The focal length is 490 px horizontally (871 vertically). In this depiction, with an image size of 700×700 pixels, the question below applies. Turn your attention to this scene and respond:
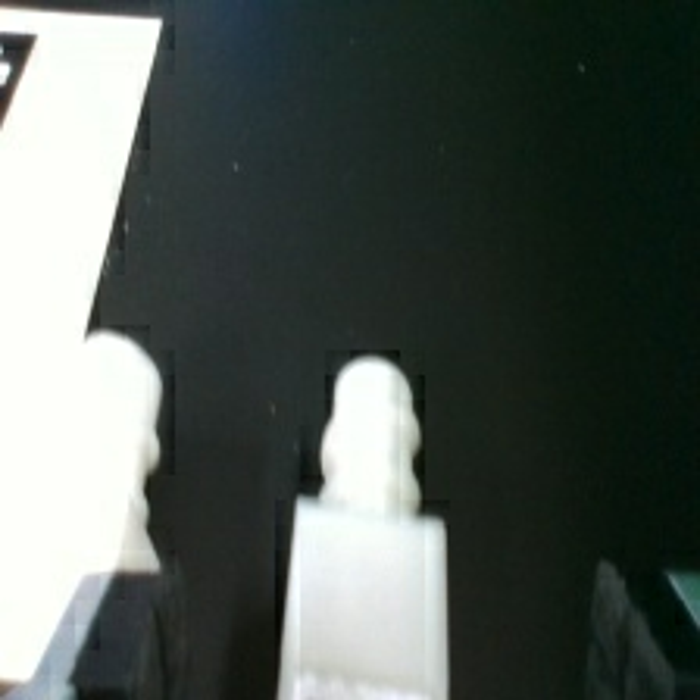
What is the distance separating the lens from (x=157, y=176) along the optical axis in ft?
0.551

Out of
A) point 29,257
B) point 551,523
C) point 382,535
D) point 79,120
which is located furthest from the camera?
point 79,120

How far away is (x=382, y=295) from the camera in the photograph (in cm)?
15.5

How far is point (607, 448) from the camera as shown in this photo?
140 mm

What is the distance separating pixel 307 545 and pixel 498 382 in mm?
74

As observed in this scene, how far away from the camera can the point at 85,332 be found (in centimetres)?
14.5

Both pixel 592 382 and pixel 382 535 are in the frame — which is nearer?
pixel 382 535

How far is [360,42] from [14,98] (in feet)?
0.421

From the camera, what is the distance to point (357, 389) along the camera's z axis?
4.46 inches

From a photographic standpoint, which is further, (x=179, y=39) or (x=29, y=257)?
(x=179, y=39)

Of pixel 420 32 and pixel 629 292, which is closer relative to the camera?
pixel 629 292

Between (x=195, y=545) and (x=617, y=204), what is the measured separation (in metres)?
0.152

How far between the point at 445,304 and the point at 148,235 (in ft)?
0.314

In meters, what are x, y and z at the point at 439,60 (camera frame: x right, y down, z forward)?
(0.034, -0.064, 0.198)

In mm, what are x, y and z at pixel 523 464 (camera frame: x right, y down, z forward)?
(47, 19, 138)

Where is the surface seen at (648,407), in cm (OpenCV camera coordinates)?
(8.6, 1.0, 14.6)

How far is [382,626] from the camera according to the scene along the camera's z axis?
0.090 meters

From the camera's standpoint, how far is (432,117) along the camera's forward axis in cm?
18.5

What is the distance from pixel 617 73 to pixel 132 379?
19.1 cm

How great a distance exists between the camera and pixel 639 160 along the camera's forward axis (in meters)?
0.182

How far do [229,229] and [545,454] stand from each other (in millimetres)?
104

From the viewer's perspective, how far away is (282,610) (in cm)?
12.1

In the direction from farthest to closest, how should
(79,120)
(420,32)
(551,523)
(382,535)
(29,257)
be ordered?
1. (420,32)
2. (79,120)
3. (29,257)
4. (551,523)
5. (382,535)
